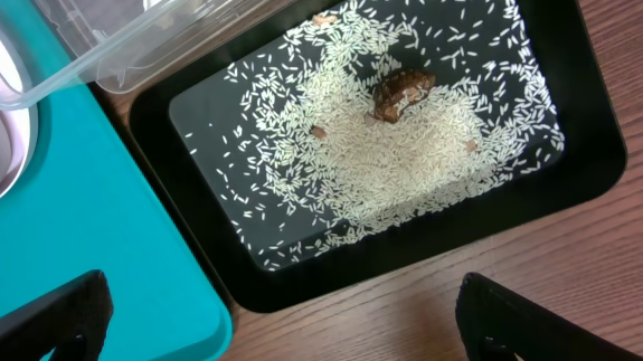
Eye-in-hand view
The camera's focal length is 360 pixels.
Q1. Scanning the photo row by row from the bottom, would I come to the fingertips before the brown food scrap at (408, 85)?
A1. Yes.

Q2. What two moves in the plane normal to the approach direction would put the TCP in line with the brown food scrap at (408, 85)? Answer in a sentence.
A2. The end effector points straight at the brown food scrap at (408, 85) after shifting 8cm to the right and 2cm up.

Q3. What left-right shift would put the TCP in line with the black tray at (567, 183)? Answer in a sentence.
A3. The lateral move that lines the hand up with the black tray at (567, 183) is 19cm to the right.

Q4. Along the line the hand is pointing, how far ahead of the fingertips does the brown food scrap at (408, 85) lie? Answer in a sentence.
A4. For the fingertips to be even with the brown food scrap at (408, 85), the arm must advance 16cm.

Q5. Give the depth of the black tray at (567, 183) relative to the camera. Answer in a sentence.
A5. Looking through the camera, the black tray at (567, 183) is about 24cm away.

